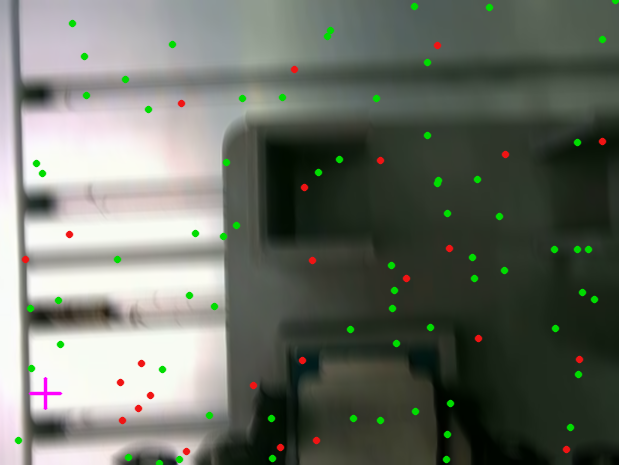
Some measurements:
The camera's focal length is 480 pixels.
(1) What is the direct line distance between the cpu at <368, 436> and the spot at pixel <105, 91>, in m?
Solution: 0.150
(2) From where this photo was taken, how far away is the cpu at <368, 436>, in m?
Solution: 0.146
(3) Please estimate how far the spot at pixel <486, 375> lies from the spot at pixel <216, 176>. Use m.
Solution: 0.118
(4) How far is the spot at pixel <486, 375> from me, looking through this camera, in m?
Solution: 0.161
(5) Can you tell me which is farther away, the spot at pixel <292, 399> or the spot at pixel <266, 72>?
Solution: spot at pixel <266, 72>
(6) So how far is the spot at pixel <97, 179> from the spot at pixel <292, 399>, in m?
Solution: 0.103
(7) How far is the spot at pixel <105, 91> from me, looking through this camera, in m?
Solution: 0.176
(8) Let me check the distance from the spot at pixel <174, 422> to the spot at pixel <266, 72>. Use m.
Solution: 0.130
